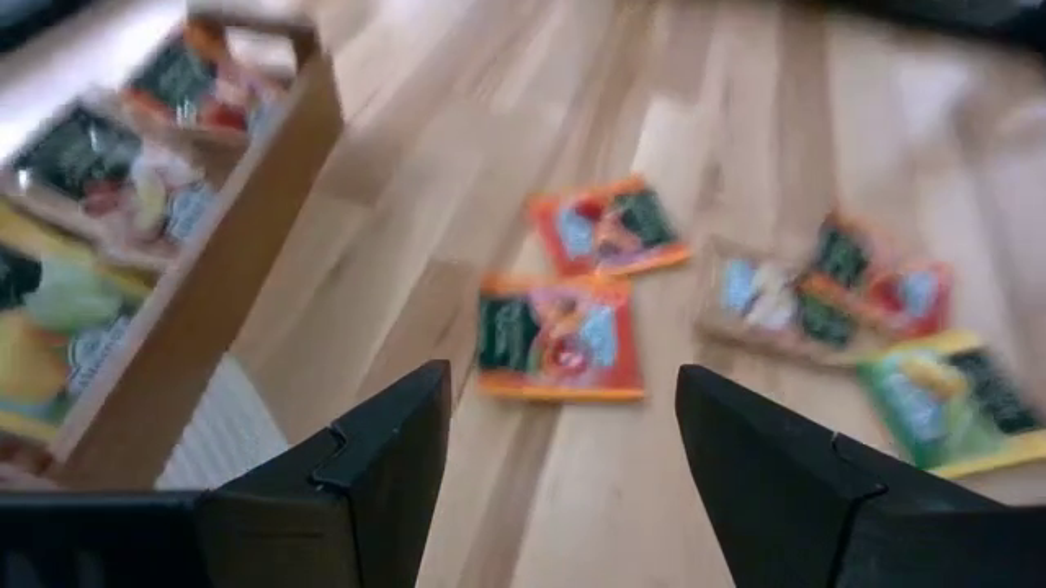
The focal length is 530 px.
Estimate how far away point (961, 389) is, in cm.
24.9
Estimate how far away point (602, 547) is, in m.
0.20
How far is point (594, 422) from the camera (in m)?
0.23
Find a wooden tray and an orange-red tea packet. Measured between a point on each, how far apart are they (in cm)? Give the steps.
Wooden tray: at (110, 448), depth ≈ 17.7 cm
Orange-red tea packet: at (558, 343), depth ≈ 24.7 cm
Offset in the image plane ≈ 15.8 cm
Depth offset = 24.7 - 17.7 = 7.0 cm
Total distance = √(offset in the image plane² + depth offset²) = √(15.8² + 7.0²) = 17.3 cm
